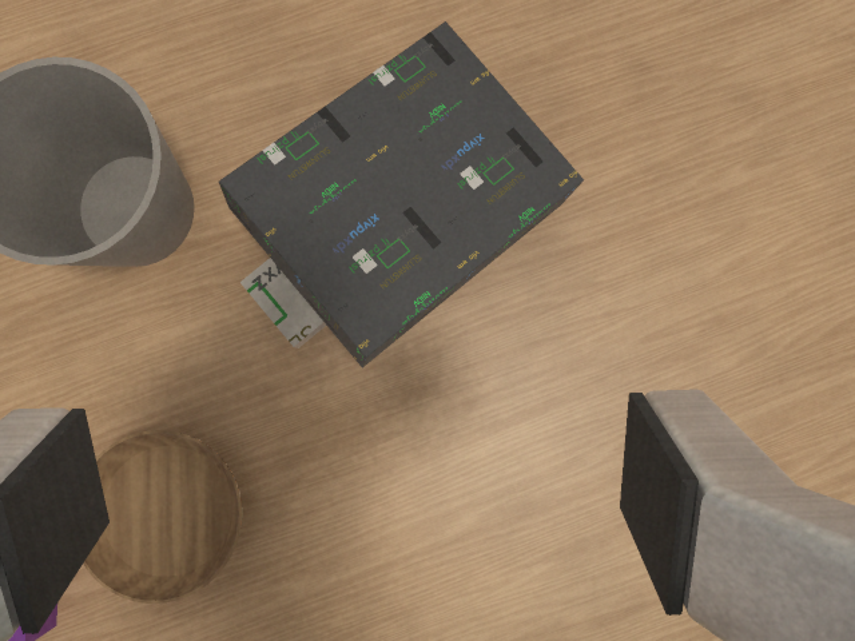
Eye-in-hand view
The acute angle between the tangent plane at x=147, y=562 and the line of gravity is 90 degrees.
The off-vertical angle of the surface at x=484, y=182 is 81 degrees.
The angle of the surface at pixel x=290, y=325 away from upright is 90 degrees.
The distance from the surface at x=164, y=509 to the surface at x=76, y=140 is 17.8 centimeters.
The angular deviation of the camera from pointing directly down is 5 degrees.
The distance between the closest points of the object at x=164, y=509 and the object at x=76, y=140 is 7.8 centimeters.
